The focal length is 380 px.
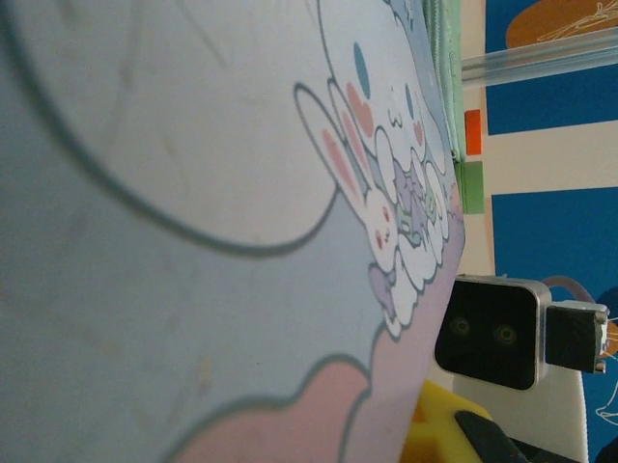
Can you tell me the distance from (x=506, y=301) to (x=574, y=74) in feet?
2.234

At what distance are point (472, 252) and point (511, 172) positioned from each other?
15.4 cm

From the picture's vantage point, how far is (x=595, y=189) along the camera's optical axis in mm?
596

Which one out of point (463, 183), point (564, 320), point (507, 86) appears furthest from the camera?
point (507, 86)

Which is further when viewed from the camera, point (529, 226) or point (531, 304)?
point (529, 226)

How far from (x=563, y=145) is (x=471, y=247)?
22.6 centimetres

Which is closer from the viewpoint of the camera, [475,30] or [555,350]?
[555,350]

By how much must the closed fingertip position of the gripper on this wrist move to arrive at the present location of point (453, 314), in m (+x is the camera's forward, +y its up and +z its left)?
(0.071, -0.003, -0.061)

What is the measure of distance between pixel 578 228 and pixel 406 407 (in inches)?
26.25

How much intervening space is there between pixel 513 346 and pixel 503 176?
0.581 meters

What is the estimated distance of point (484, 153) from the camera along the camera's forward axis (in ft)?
2.205

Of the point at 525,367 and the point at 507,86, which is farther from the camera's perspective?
the point at 507,86

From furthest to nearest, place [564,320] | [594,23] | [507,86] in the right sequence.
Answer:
[507,86], [594,23], [564,320]

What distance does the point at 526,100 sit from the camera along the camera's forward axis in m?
0.663

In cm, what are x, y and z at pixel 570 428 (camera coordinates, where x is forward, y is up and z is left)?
(14.7, -7.8, -10.2)

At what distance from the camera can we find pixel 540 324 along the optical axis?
145mm

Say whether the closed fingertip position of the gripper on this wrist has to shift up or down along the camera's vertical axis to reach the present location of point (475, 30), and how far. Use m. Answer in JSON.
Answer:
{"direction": "up", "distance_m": 0.360}

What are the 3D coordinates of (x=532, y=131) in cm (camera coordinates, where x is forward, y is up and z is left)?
(65.0, 16.9, -38.4)

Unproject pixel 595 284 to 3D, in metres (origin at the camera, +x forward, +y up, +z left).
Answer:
(0.571, -0.083, -0.434)

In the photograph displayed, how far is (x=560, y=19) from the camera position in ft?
1.924

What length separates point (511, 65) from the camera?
0.664 meters

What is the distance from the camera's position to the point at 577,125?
0.624m

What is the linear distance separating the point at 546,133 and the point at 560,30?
0.530 ft

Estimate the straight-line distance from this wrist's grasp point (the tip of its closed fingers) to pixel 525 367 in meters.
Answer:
0.099

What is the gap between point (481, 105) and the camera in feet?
2.268

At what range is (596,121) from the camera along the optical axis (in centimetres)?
61.5
